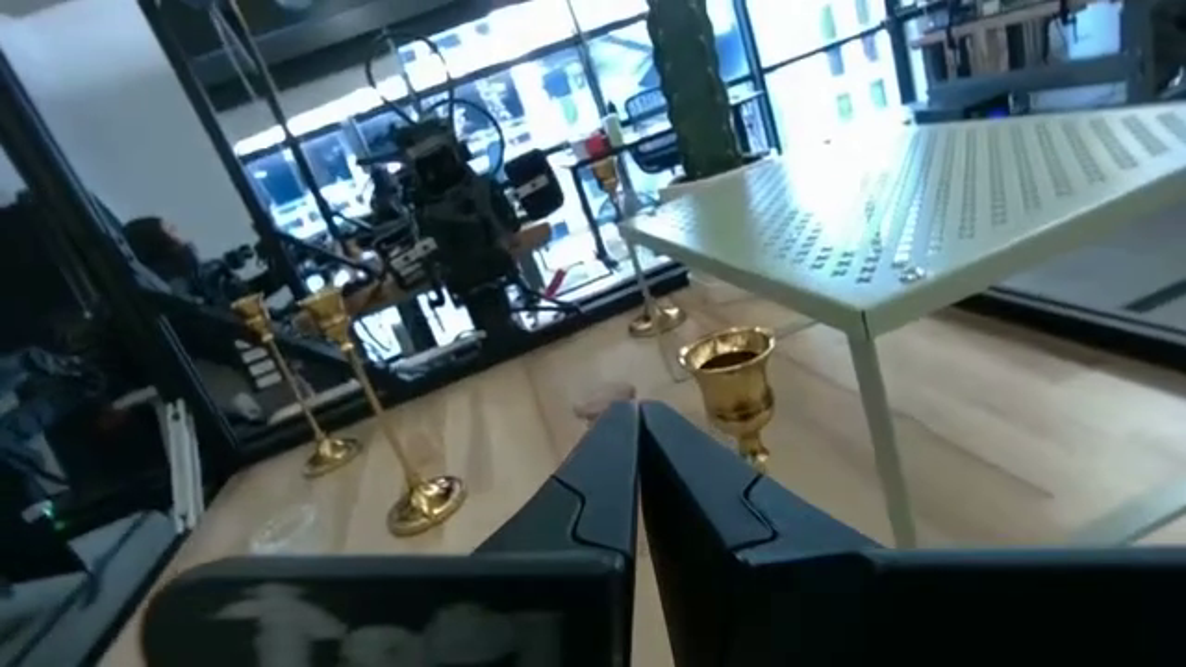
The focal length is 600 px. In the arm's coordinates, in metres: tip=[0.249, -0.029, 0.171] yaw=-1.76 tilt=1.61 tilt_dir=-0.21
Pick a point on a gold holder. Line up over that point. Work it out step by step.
Gold holder: at (430, 501)
Where the gripper would land: below the image
Gap right in the image ~ -0.211 m
Gap up in the image ~ 0.313 m
Image right, in the arm's axes = (cos(yaw), sin(yaw)) = (cos(-1.76), sin(-1.76)) = (-0.188, -0.982)
Image up, in the arm's axes = (-sin(yaw), cos(yaw)) = (0.982, -0.188)
Move = gap right * image right + gap up * image up = -0.211 * (-0.188, -0.982) + 0.313 * (0.982, -0.188) = (0.347, 0.148) m
Target = tip + move = (0.249, -0.029) + (0.347, 0.148) = (0.596, 0.119) m
Length of the move = sqrt(0.347**2 + 0.148**2) = 0.377 m
Already lined up (within 0.02 m)? 0.377 >= 0.02, so no
